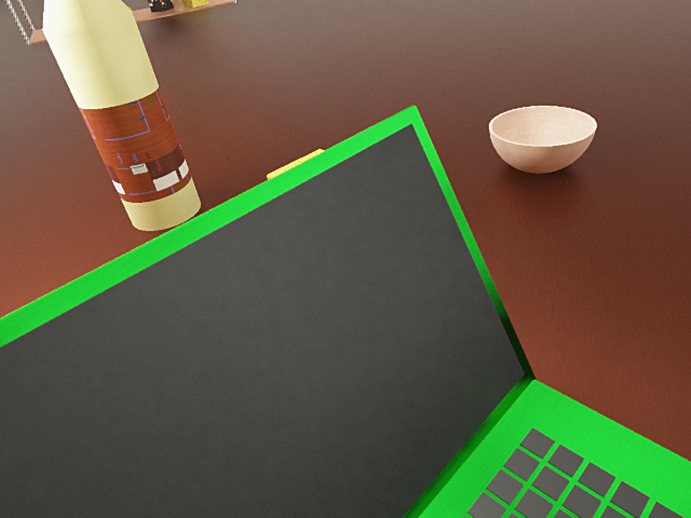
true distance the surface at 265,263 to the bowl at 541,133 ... 53 centimetres
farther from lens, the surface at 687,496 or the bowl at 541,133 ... the bowl at 541,133
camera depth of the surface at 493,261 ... 49 centimetres
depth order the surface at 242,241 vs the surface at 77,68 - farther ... the surface at 77,68
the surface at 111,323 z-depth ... 21 centimetres
